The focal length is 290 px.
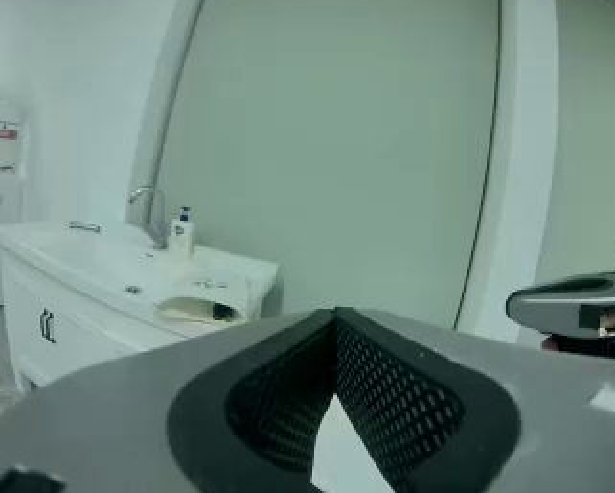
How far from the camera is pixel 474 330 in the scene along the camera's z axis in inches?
42.80

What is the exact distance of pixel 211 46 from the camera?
1.202m

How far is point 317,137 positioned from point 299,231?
42.4 centimetres

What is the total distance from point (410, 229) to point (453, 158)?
361 millimetres

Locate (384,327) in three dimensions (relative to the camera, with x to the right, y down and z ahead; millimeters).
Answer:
(26, 29, 101)

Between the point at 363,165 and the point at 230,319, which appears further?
the point at 363,165

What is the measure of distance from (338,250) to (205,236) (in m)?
0.631

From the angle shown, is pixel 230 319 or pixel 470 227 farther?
pixel 470 227

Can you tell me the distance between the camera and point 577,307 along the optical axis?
0.180 meters

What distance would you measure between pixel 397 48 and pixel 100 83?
1.528m

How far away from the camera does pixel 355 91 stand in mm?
1123

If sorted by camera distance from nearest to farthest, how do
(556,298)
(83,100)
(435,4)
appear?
(556,298)
(435,4)
(83,100)

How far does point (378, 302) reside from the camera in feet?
4.253

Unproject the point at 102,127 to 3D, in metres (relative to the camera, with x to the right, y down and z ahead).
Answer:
(-1.056, -0.534, 1.231)

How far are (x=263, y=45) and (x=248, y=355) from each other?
4.785 ft

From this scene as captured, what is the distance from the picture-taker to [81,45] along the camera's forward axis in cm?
118.5

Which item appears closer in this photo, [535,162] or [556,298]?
[556,298]

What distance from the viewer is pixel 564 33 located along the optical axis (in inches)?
32.43

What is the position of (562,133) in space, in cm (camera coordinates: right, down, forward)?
(115.1, -43.9, 95.0)

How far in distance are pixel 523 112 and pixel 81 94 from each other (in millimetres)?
2165

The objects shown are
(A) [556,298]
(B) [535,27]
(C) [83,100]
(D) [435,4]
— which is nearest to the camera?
(A) [556,298]

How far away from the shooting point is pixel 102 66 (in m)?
1.175

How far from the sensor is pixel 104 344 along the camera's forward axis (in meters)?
0.834
